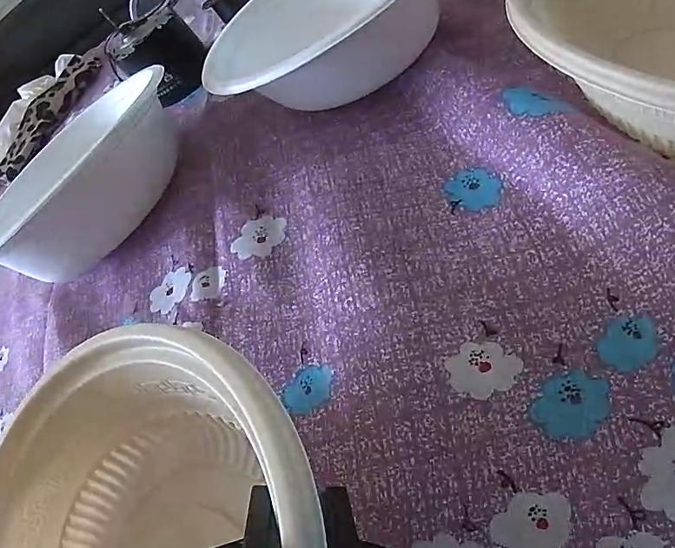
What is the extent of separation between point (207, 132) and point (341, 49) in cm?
13.1

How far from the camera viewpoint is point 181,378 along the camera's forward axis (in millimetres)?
146

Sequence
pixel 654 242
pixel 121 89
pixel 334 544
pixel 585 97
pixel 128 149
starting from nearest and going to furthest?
pixel 334 544 < pixel 654 242 < pixel 585 97 < pixel 128 149 < pixel 121 89

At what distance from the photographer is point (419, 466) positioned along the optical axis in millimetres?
141

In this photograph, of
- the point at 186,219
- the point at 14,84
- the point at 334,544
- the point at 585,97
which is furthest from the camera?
the point at 14,84

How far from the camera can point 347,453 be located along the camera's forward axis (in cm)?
15.3

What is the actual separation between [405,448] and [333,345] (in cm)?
4.6

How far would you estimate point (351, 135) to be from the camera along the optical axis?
23.4 centimetres

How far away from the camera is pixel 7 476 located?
0.15m

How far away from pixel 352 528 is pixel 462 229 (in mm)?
117

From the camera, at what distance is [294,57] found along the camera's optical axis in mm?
191

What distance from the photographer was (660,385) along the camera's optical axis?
0.12 m

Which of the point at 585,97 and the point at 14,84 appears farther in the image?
the point at 14,84

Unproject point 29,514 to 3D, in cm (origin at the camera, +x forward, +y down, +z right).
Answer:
(15.2, 8.2, -10.9)

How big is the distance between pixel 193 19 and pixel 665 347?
368mm

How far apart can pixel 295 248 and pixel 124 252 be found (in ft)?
0.37

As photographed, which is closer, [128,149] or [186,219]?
[128,149]

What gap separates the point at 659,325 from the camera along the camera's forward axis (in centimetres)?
13.1

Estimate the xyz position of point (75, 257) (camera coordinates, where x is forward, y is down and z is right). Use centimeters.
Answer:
(24.5, -1.2, -13.0)

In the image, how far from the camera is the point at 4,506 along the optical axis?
149mm

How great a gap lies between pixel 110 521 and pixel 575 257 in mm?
177

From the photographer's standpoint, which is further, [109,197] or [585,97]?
[109,197]

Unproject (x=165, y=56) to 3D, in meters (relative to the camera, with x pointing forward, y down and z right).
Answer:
(0.340, -0.156, -0.115)
